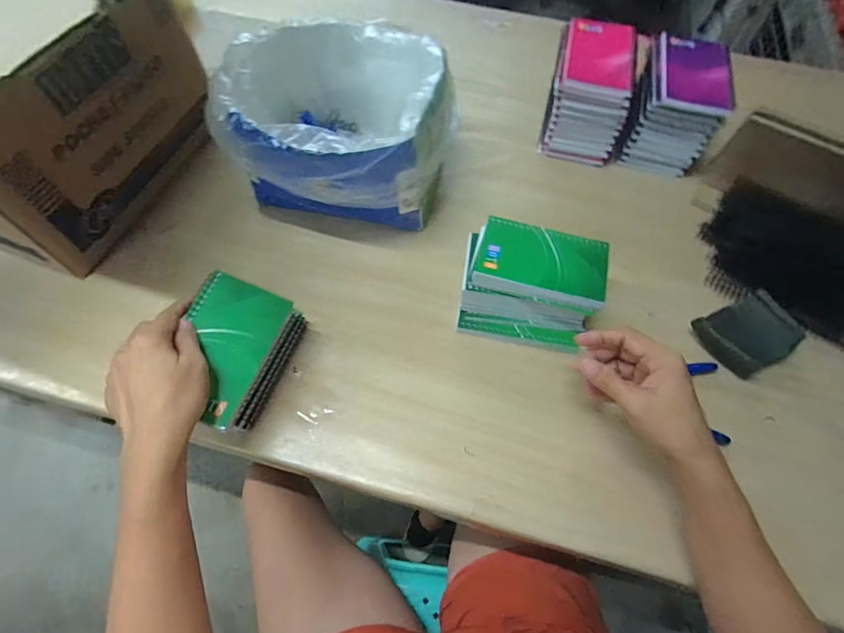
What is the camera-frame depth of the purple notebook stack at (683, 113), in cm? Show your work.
Edges: (702, 40), (665, 174)
Real size across the line of sight ~ 18.4 cm
Size in pixels = sqrt((702 - 665)**2 + (174 - 40)**2) = 139 px
Focal length ~ 440 px
Distance = focal length * real size / size in pixels = 440 * 18.4 / 139 = 58.2 cm
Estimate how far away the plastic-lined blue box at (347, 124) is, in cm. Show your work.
Edges: (206, 118), (456, 118)
Real size across the line of sight ~ 29.5 cm
Size in pixels = 456 - 206 = 250 px
Distance = focal length * real size / size in pixels = 440 * 29.5 / 250 = 51.9 cm
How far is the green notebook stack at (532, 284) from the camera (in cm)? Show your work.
Edges: (463, 272), (605, 300)
Real size across the line of sight ~ 15.3 cm
Size in pixels = sqrt((605 - 463)**2 + (300 - 272)**2) = 145 px
Distance = focal length * real size / size in pixels = 440 * 15.3 / 145 = 46.4 cm
